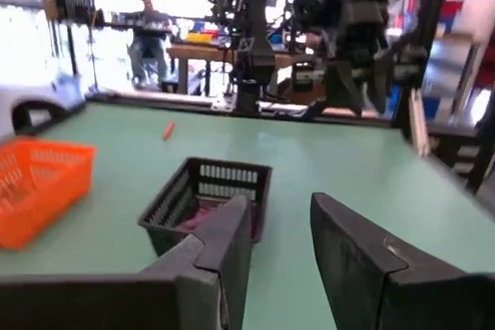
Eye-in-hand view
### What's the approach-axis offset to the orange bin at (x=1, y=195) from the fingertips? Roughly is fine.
0.26 m.

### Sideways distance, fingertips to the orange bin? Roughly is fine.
0.32 m left.

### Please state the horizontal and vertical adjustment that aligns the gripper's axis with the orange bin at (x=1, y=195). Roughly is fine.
0.32 m left / 0.13 m down.

